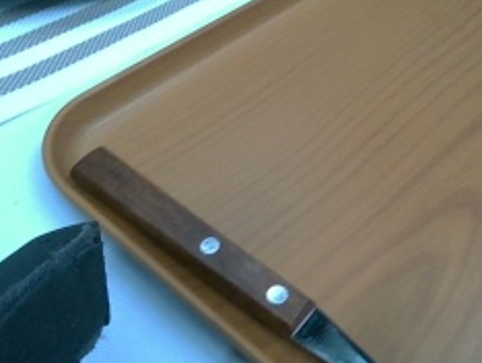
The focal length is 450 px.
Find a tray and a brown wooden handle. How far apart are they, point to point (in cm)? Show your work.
Tray: pixel (431, 108), depth ≈ 21.5 cm
Brown wooden handle: pixel (188, 238), depth ≈ 14.5 cm
Offset in the image plane ≈ 11.7 cm
Depth offset = 21.5 - 14.5 = 7.0 cm
Straight-line distance = √(offset in the image plane² + depth offset²) = √(11.7² + 7.0²) = 13.6 cm
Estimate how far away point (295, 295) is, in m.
0.137
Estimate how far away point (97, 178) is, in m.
0.154
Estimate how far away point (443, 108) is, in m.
0.216
